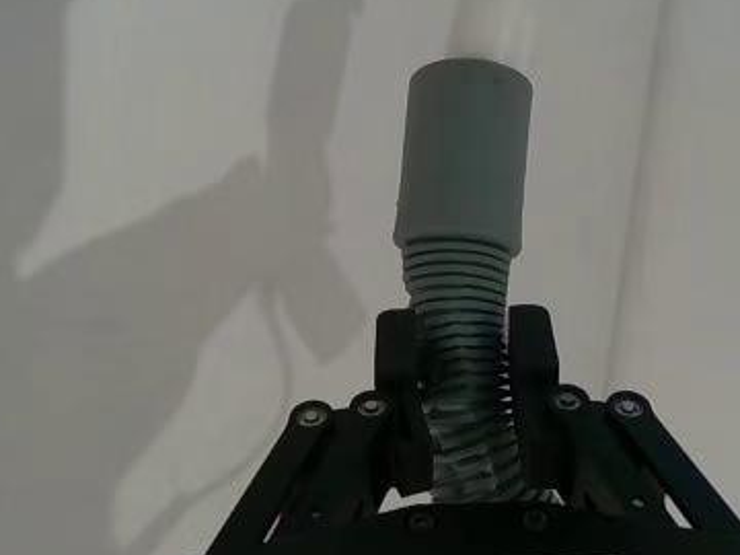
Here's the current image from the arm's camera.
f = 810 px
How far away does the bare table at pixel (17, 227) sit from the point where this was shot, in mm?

Approximately 208 millimetres

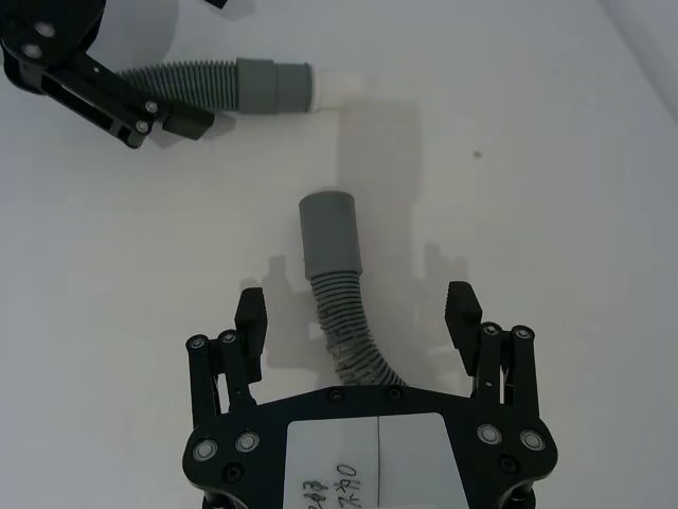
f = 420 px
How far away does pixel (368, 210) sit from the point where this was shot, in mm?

Approximately 219 millimetres

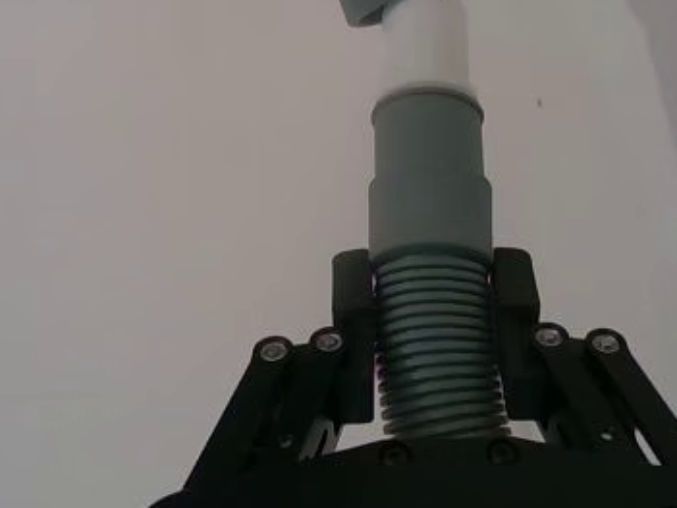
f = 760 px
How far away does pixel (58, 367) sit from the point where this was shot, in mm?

Approximately 418 millimetres

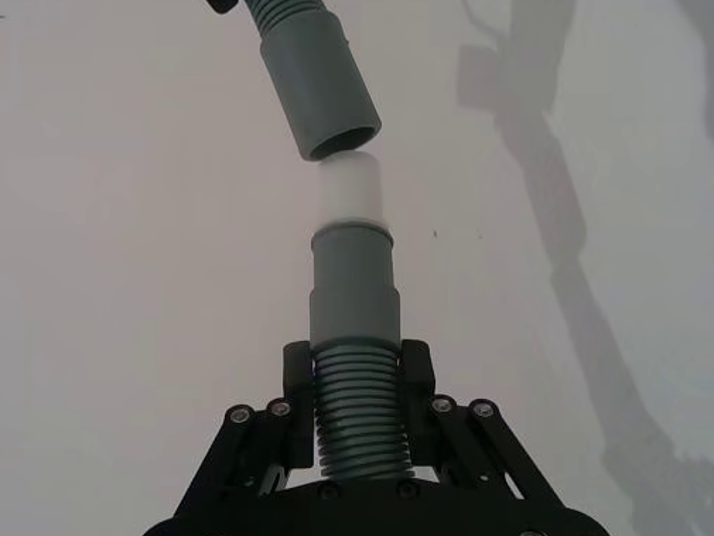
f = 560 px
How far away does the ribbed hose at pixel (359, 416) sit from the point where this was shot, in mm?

Approximately 141 millimetres

